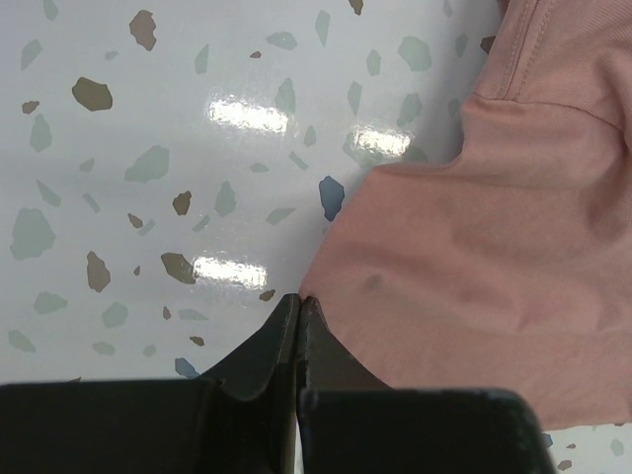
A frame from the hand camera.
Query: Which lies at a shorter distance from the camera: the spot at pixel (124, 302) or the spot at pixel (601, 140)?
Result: The spot at pixel (601, 140) is the nearer one.
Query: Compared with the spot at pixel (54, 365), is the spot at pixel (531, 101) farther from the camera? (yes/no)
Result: no
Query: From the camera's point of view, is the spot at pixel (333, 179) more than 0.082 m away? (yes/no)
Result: yes
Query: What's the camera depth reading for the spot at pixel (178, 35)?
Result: Maybe 0.177 m.
